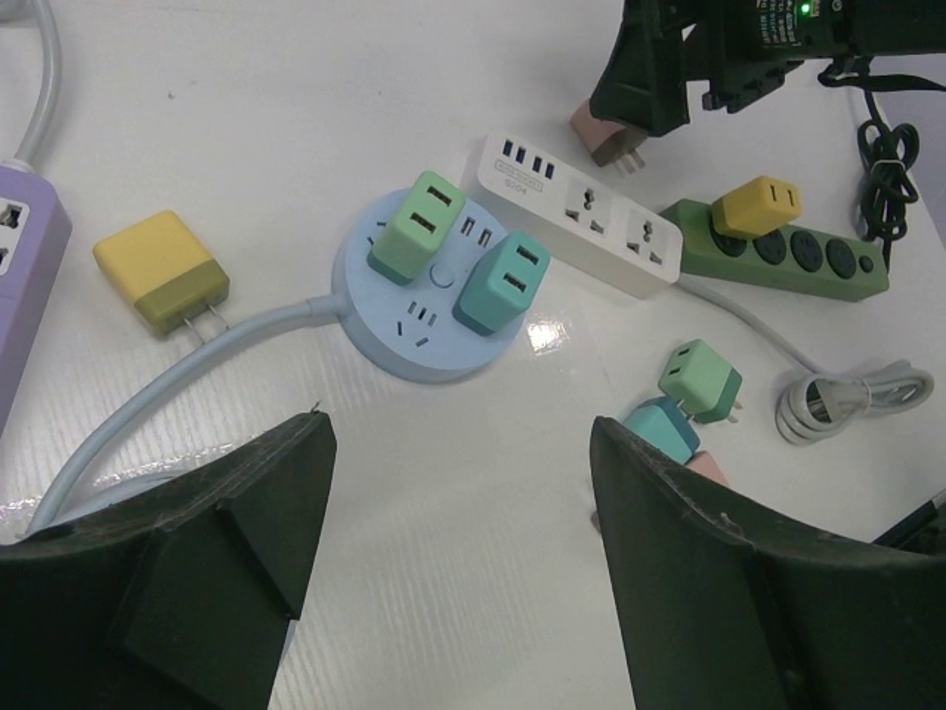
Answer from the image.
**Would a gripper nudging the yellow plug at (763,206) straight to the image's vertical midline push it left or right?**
Left.

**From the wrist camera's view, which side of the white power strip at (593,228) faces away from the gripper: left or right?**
Right.

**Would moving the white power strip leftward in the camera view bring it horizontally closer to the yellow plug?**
No.

